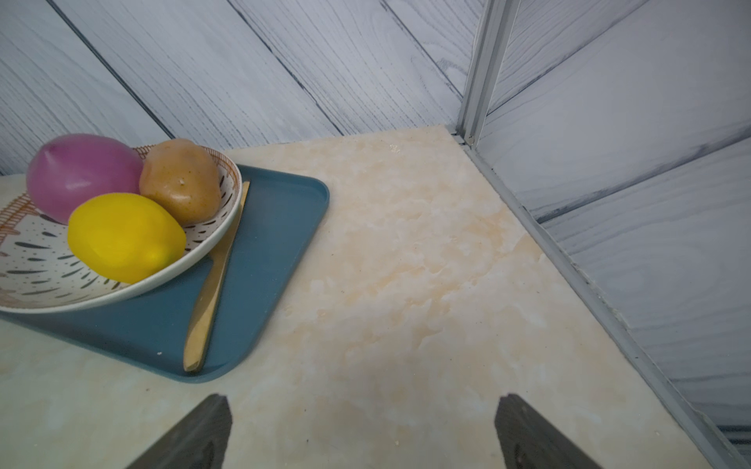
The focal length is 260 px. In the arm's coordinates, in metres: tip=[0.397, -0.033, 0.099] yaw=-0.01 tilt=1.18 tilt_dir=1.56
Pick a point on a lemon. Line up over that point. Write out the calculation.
Lemon: at (122, 237)
Going straight down, the gripper lands at: (372, 435)
Offset right in the image ~ -0.176 m
Offset up in the image ~ 0.098 m
Image right, in the arm's axes = (cos(yaw), sin(yaw)) = (cos(-0.01), sin(-0.01)) = (1.000, -0.010)
Image up, in the arm's axes = (-sin(yaw), cos(yaw)) = (0.010, 1.000)
Move = offset right * image right + offset up * image up = -0.176 * (1.000, -0.010) + 0.098 * (0.010, 1.000) = (-0.175, 0.100) m
Target = tip + move = (0.397, -0.033) + (-0.175, 0.100) = (0.222, 0.067) m
Length of the move = sqrt((-0.175)**2 + 0.100**2) = 0.202 m
Lined up to begin with (within 0.02 m)? 0.202 >= 0.02, so no
